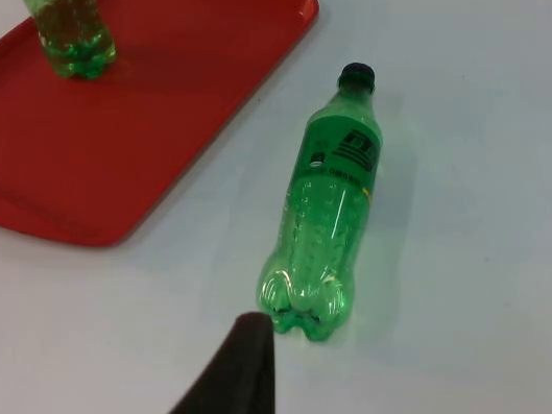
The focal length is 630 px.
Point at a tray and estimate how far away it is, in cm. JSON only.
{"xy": [74, 159], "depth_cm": 53.4}
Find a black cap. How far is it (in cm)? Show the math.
Position in the image: (357, 74)
Opposite edges: (342, 72), (373, 80)
Apparent size = √((373 − 342)² + (80 − 72)²) = 32 px
Actual size ≈ 2.7 cm
Depth = focal length × actual size / apparent size = 630 × 2.7 / 32 = 53.2 cm
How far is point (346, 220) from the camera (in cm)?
42.8
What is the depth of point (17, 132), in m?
0.558
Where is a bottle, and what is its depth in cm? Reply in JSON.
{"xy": [306, 284], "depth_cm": 40.0}
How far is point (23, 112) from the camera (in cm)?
57.4
